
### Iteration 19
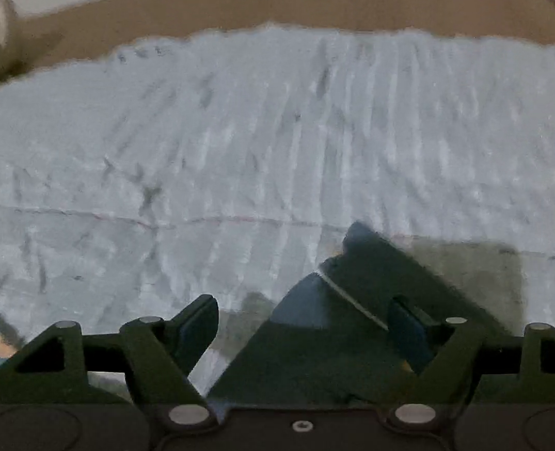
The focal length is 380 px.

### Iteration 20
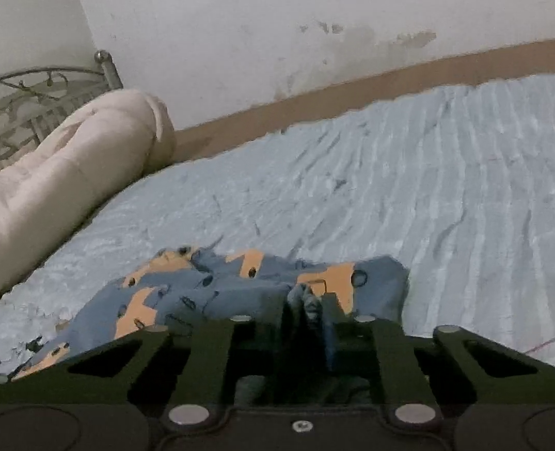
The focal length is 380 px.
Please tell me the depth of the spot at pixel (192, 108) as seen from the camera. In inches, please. approx. 67.2 inches
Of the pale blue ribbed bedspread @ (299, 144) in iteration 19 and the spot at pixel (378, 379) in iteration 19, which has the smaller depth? the spot at pixel (378, 379) in iteration 19
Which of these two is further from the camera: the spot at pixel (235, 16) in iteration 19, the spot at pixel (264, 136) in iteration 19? the spot at pixel (235, 16) in iteration 19
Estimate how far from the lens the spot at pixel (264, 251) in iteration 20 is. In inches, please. approx. 12.6 inches
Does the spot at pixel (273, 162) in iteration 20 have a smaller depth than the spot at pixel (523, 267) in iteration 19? no
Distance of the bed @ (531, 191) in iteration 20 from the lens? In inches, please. approx. 8.9 inches
